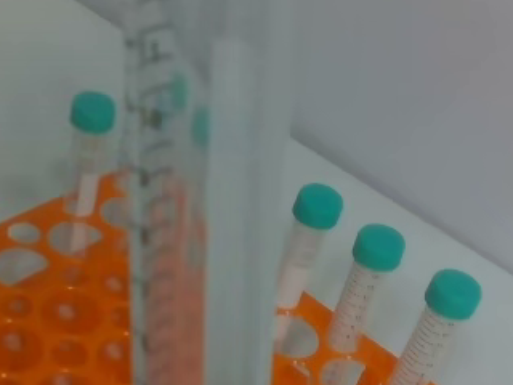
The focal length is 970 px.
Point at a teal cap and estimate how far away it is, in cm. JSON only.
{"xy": [452, 294], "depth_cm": 40.4}
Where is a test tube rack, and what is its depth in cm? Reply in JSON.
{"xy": [10, 361], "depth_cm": 41.5}
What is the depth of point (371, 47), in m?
0.62
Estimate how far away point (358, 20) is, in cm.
62.4
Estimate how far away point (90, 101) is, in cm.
45.6
